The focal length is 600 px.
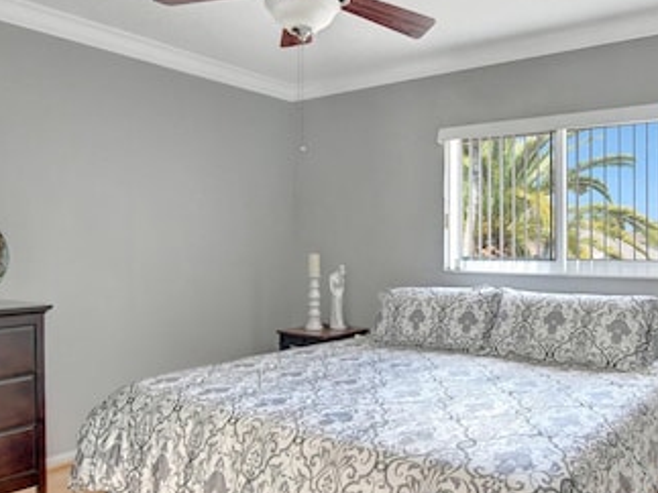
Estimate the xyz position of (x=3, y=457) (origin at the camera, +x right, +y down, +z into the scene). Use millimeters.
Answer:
(-1489, 992, 3006)

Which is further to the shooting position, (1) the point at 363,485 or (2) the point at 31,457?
(2) the point at 31,457

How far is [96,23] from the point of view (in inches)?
148

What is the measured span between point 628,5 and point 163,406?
2.99 m

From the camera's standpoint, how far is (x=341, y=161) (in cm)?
471

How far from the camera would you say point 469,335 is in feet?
10.9

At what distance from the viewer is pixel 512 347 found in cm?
313

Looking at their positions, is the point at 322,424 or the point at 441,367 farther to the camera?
the point at 441,367

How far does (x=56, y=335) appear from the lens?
363cm

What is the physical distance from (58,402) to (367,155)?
2.58m

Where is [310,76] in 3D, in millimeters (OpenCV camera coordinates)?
(-107, -1298, 4732)

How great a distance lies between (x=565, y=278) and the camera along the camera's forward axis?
3497mm

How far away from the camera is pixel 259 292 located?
4721 millimetres

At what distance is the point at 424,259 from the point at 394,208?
463mm

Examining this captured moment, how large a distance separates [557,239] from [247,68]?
2531 mm

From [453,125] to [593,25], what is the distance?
1.09m

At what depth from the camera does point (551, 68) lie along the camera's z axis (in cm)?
358

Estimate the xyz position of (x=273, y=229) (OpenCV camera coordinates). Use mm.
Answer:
(-400, -127, 4840)

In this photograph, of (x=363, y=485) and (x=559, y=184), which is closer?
(x=363, y=485)

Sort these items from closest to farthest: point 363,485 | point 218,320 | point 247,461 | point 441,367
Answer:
1. point 363,485
2. point 247,461
3. point 441,367
4. point 218,320

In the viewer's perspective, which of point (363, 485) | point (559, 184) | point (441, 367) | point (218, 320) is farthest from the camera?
point (218, 320)

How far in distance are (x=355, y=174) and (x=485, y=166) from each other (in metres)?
1.07

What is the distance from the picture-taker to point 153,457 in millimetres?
2442
